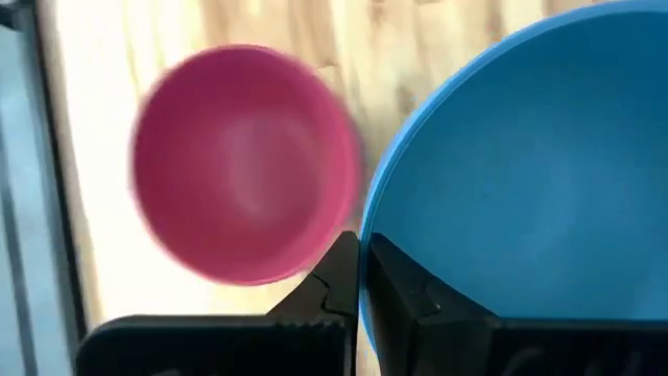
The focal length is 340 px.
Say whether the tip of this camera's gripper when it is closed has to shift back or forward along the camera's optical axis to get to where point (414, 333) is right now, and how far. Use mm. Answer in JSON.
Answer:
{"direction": "back", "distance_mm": 53}

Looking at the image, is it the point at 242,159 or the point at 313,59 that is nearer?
the point at 242,159

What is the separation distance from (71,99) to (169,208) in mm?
374

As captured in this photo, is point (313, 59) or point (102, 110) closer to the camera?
point (313, 59)

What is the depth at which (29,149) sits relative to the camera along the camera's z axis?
0.47 meters

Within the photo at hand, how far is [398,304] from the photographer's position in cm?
6.5

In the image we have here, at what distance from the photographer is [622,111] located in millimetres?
124

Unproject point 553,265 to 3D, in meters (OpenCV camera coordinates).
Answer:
(0.094, 0.032, 0.145)

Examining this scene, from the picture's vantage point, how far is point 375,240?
0.10 metres

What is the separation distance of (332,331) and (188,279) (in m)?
0.46

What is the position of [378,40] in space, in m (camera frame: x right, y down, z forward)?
(0.048, -0.172, 0.386)

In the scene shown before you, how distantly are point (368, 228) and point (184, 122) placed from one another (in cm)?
18.8

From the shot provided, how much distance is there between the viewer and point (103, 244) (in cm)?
46.1

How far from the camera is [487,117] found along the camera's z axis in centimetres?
11.9

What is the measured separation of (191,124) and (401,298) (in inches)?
8.71

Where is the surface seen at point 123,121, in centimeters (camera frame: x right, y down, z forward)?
(-28.7, -9.3, 45.2)

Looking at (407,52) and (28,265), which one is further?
(28,265)

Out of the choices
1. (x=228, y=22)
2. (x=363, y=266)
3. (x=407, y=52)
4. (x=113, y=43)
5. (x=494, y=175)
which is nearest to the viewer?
(x=363, y=266)

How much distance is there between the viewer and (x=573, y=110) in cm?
12.4

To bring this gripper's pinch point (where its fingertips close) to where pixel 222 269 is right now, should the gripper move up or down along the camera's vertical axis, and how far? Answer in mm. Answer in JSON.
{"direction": "down", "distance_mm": 32}

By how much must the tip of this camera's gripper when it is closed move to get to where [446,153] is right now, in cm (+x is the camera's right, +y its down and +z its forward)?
(2.9, -3.3, 1.1)

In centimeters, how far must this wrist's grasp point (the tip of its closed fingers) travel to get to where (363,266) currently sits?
1.9

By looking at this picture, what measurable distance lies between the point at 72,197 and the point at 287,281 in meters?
0.33

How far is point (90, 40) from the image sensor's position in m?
0.46

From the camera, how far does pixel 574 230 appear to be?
0.471 feet

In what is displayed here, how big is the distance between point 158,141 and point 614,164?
0.829 ft

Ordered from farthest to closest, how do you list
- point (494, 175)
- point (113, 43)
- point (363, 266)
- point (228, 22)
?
1. point (113, 43)
2. point (228, 22)
3. point (494, 175)
4. point (363, 266)
